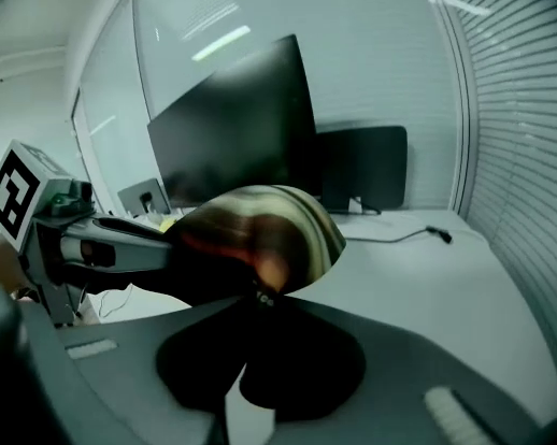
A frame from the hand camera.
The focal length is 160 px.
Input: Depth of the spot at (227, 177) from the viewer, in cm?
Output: The depth is 41.6cm.
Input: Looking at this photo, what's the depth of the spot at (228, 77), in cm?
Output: About 28.6cm.
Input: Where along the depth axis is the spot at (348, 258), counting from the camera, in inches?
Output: The spot at (348, 258) sits about 12.8in away.
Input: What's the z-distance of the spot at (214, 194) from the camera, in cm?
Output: Looks like 46.2cm.
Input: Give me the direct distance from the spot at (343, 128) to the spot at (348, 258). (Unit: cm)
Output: About 35.7cm, straight-line.
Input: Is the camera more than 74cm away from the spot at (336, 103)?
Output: no
